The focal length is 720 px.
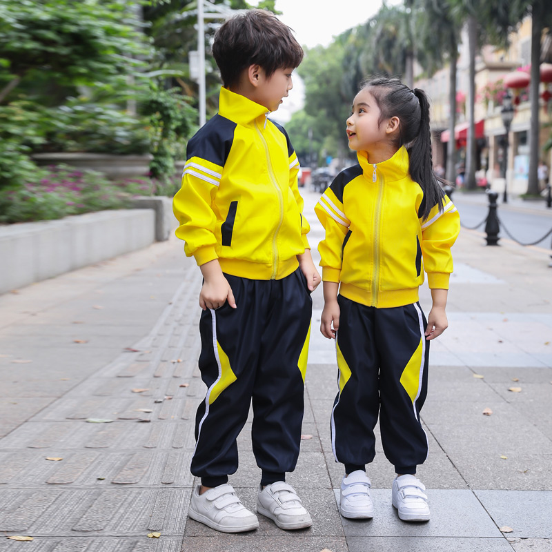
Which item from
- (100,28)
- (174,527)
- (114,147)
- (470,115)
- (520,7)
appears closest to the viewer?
(174,527)

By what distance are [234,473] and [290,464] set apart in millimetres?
326

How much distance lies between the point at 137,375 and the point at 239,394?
2166 millimetres

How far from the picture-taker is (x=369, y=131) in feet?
8.84

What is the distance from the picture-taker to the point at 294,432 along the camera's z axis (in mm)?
2730

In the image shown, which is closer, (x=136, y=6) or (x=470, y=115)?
(x=136, y=6)

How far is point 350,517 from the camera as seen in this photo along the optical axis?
2.71m

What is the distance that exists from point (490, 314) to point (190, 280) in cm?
355

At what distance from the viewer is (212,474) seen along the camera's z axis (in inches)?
104

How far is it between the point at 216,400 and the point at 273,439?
0.88 ft

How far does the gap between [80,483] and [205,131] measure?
1.55m

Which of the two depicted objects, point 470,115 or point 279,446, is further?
point 470,115

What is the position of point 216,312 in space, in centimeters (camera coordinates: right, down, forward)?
(-21, 13, 257)

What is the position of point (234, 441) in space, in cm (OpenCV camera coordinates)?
(-15, 62, 270)

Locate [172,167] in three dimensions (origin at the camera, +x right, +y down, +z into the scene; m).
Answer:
(-2.42, -2.55, 16.91)

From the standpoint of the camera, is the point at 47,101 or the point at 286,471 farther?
the point at 47,101

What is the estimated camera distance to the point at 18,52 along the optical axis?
988 centimetres

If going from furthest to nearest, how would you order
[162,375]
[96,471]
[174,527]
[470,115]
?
[470,115] → [162,375] → [96,471] → [174,527]

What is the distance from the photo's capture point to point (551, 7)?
96.2ft

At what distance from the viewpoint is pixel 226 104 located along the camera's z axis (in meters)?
2.59

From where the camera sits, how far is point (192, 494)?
2.87 metres

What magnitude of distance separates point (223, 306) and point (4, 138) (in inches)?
311

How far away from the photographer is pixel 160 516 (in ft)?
8.88
